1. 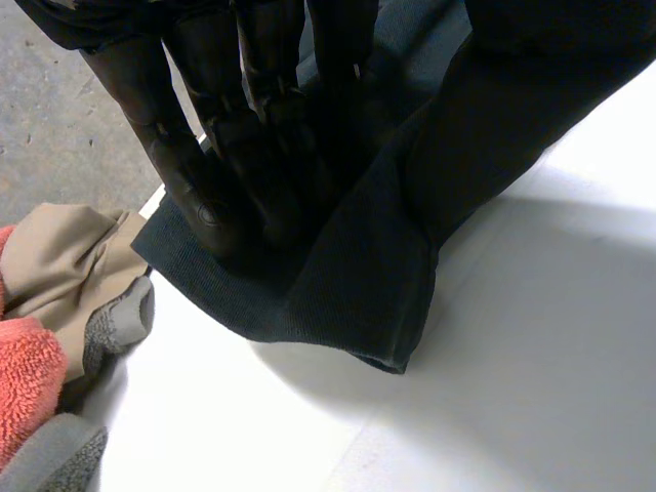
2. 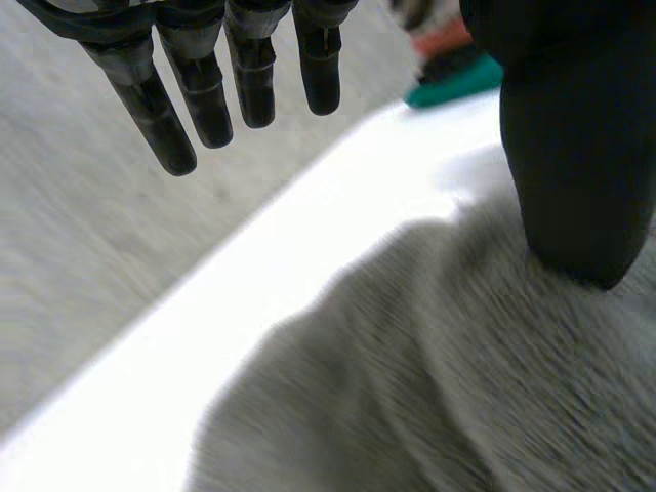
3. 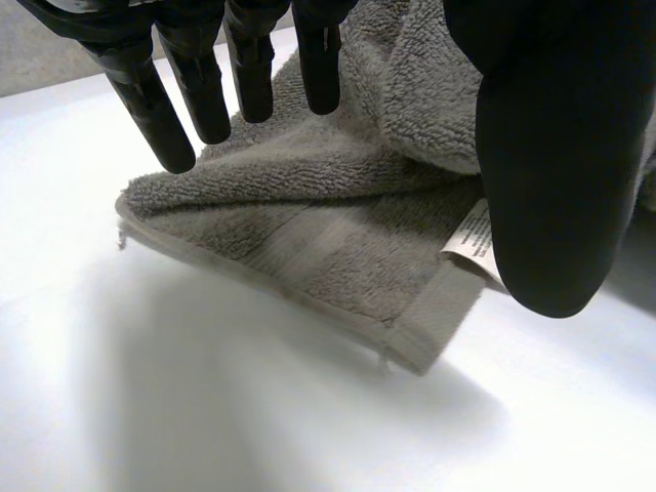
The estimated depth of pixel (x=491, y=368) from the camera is 24 cm.
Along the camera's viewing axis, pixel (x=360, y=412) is 22 cm out.
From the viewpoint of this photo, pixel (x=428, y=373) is 24 cm away.
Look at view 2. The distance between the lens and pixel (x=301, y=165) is 85 cm.
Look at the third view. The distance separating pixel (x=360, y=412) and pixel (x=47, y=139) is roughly 46 cm.
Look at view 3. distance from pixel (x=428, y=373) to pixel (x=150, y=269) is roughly 21 cm
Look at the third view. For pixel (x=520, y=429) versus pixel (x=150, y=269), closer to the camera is pixel (x=520, y=429).
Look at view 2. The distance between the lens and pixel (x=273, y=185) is 80 cm.
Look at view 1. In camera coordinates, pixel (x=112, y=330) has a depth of 24 cm.
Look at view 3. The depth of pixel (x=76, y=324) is 26 cm.
